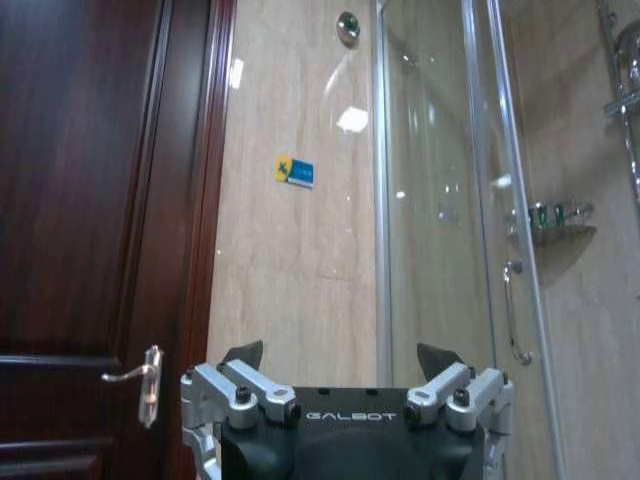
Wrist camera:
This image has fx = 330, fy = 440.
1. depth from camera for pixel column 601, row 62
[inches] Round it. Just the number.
51
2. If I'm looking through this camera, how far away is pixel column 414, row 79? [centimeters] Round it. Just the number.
108
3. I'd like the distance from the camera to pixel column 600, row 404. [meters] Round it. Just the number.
1.14
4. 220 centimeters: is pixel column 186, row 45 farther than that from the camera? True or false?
False.
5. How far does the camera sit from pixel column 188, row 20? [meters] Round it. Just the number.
1.03
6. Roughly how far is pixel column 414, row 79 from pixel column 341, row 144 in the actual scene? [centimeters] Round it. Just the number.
29
